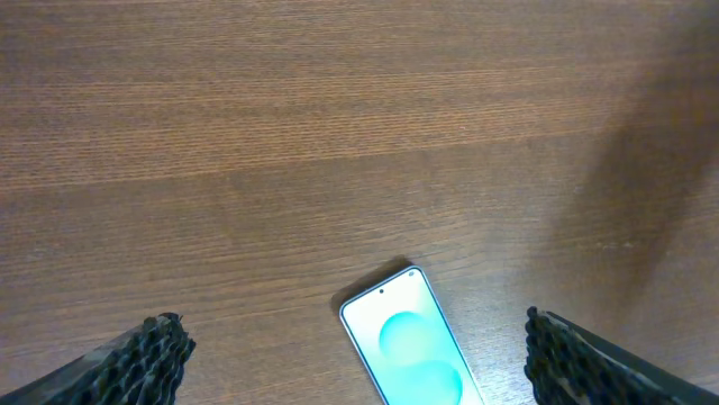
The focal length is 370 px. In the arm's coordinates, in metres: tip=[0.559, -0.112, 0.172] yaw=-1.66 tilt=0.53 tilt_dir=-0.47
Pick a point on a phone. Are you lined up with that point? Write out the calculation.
Phone: at (393, 316)
Going straight down, the gripper lands at: (308, 257)
Error right in the image: about 0.063 m
Error up in the image: about -0.044 m
Image right, in the arm's axes = (cos(yaw), sin(yaw)) = (cos(-1.66), sin(-1.66)) = (-0.089, -0.996)
Image up, in the arm's axes = (-sin(yaw), cos(yaw)) = (0.996, -0.089)
Move = error right * image right + error up * image up = 0.063 * (-0.089, -0.996) + (-0.044) * (0.996, -0.089) = (-0.049, -0.059) m
Target = tip + move = (0.559, -0.112) + (-0.049, -0.059) = (0.510, -0.171) m
Length of the move = sqrt((-0.049)^2 + (-0.059)^2) = 0.077 m
Lined up (within 0.02 m)? 0.077 >= 0.02, so no
